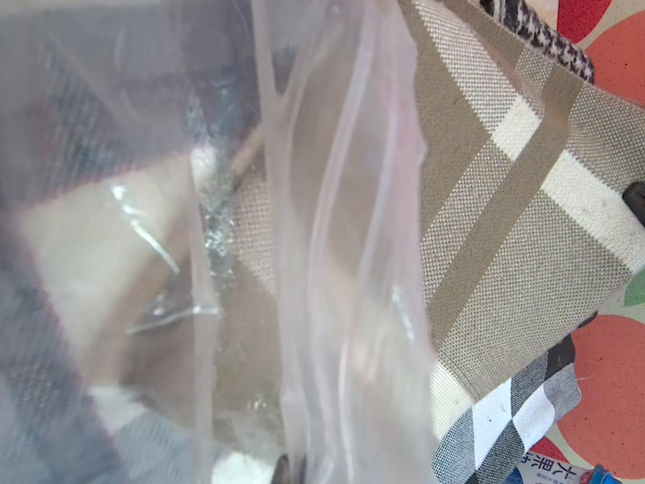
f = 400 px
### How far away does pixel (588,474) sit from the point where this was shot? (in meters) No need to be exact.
About 0.43m.

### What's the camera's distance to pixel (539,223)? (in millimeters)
About 259mm.

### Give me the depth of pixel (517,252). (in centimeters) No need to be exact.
About 26cm.

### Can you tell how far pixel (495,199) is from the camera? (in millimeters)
About 250mm.

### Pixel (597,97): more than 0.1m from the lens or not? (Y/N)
Y.

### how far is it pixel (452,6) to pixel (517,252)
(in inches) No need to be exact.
About 6in.

